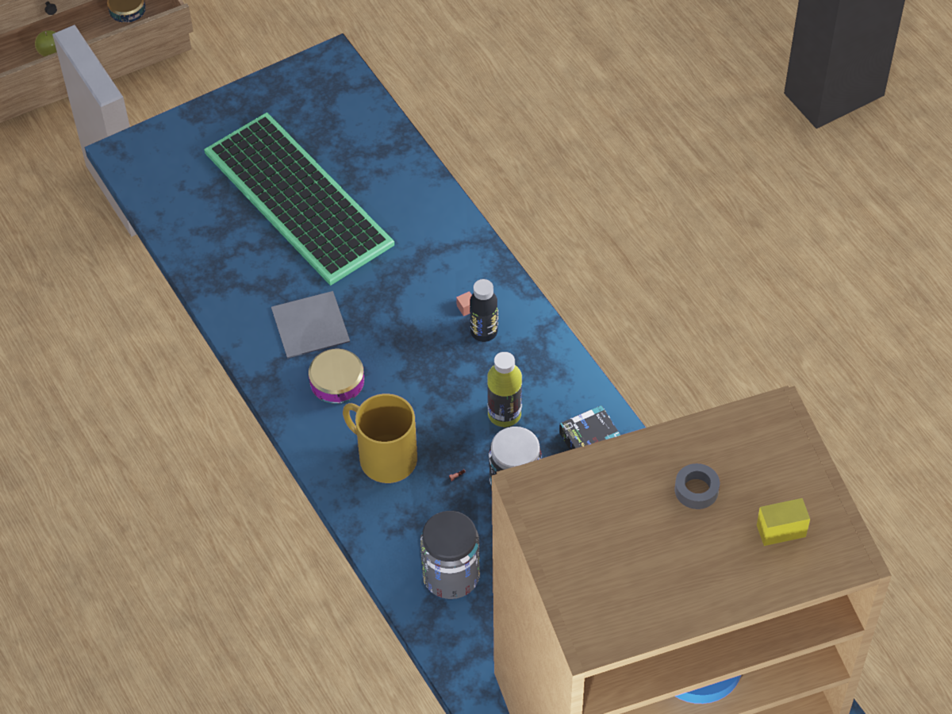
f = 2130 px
Judging from the image, how far is the mug near (385, 436) from the point at (321, 370)?
(A) 0.34 meters
(B) 0.10 meters
(C) 0.22 meters
(D) 0.15 meters
(D)
Tell me if the bottle near (504, 391) is nearer to the camera than 2 meters.
(A) No
(B) Yes
(A)
If you stretched a string from the cube near (464, 303) straight to the block near (783, 521), how long would it be?
(A) 1.91 meters
(B) 1.00 meters
(B)
Distance from the point at (600, 610) to the bottle near (504, 391)?
(A) 0.75 meters
(B) 1.61 meters
(A)
Which one's nearer, the block near (783, 521) or the mug near (385, 436)?
(A) the mug
(B) the block
(B)
how far away is the cube near (464, 303) from the camera in this shot
(A) 12.03 meters
(B) 6.39 meters
(C) 3.39 meters
(D) 22.66 meters
(C)
